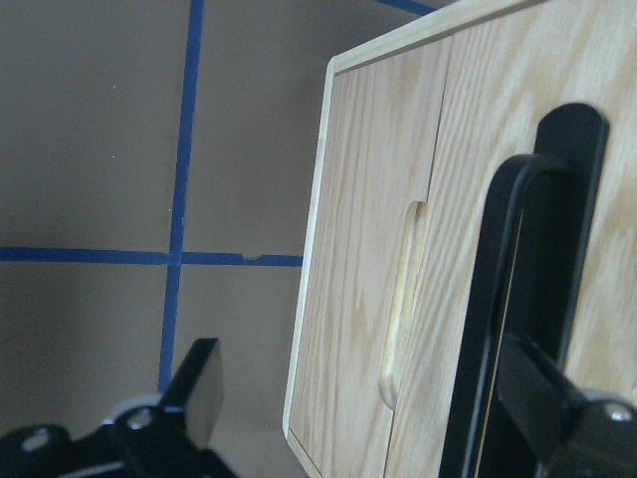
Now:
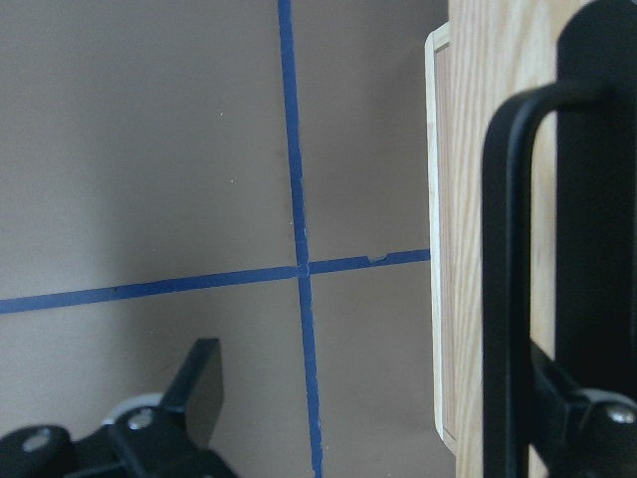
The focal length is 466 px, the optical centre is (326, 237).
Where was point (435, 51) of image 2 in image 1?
[335, 74]
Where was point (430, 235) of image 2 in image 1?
[305, 243]
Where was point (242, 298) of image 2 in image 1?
[105, 277]
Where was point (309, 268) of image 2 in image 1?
[181, 257]
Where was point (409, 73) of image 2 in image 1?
[308, 89]
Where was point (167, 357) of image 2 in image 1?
[10, 328]
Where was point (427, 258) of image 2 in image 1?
[298, 264]
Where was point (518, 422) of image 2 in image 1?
on the gripper
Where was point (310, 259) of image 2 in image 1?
[183, 248]
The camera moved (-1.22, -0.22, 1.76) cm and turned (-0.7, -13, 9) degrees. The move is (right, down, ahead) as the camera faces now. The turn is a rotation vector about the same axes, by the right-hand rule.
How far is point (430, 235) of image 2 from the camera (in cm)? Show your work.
Same point in image 1: (305, 243)
Lens distortion: small
Without the rotation = (305, 243) rotated by (0.7, 13, -9) degrees = (412, 232)
Parallax in x = 412 − 430 = -18 px
Pixels from centre = 412 − 326 = 86 px
Depth = (focal length × move right − pixels from centre × move ahead) / parallax = (466 × (-1.22) − 86 × 1.76) / (-18) = (-568.52 − 151.36) / (-18) = -719.88 / (-18) = 40.0 cm
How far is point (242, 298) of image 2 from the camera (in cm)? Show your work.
Same point in image 1: (105, 277)
Lens distortion: small
Without the rotation = (105, 277) rotated by (0.7, 13, -9) degrees = (231, 292)
Parallax in x = 231 − 242 = -11 px
Pixels from centre = 231 − 326 = -95 px
Depth = (focal length × move right − pixels from centre × move ahead) / parallax = (466 × (-1.22) − (-95) × 1.76) / (-11) = (-568.52 − (-167.2)) / (-11) = -401.32 / (-11) = 36.5 cm
